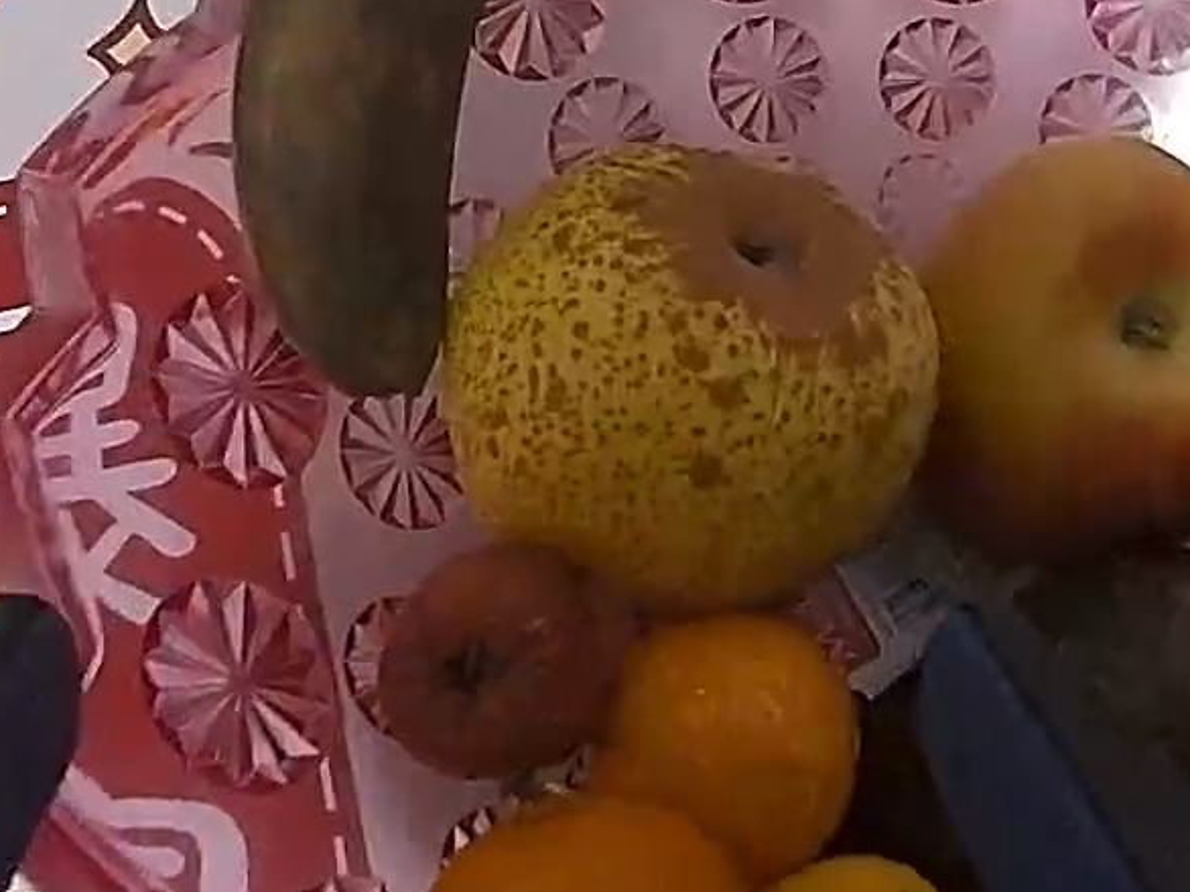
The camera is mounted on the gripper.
### The rough yellow fruit near (691, 360) — how wide is it in reality? [meters] Tell me briefly.
Just about 0.066 m.

### Camera distance of the rough yellow fruit near (691, 360)? [meters] Tell me briefly.
Around 0.153 m.

